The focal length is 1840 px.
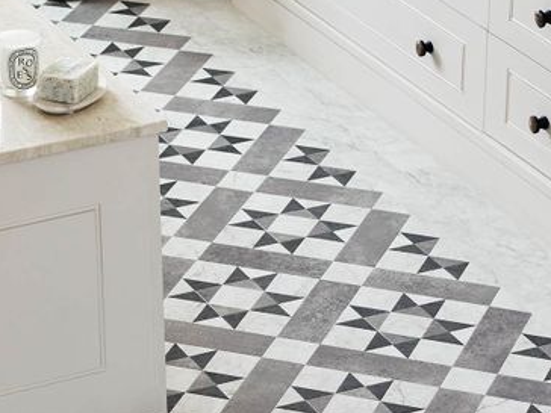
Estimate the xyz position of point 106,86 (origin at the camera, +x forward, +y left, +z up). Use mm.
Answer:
(3170, 291, 206)

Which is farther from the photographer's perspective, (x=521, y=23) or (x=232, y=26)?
(x=232, y=26)

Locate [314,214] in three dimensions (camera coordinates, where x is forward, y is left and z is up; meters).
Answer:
(3.91, -0.08, -0.02)

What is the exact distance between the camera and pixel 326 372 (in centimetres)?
339

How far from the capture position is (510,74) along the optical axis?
3794 mm

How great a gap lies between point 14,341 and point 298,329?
2.13ft

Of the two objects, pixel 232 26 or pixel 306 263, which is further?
pixel 232 26

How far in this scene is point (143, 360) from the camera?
3.22m

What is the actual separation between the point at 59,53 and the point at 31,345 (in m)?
0.54

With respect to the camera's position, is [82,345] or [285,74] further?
[285,74]

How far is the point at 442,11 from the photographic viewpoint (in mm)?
3972

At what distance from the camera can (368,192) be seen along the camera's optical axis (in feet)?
13.1

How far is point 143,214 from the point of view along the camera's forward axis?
122 inches

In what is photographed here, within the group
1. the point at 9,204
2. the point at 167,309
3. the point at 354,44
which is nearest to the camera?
the point at 9,204

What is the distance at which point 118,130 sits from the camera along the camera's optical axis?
3.02m

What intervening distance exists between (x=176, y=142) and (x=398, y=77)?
1.73 ft

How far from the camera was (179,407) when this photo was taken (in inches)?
130

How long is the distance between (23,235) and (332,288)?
0.83 meters

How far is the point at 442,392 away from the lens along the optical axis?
10.9 feet

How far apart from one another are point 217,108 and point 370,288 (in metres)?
0.87

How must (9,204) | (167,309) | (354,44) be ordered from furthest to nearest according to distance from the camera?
(354,44) > (167,309) > (9,204)

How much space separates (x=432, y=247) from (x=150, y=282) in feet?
2.71

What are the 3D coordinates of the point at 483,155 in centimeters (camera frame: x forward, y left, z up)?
(395, -44, 11)
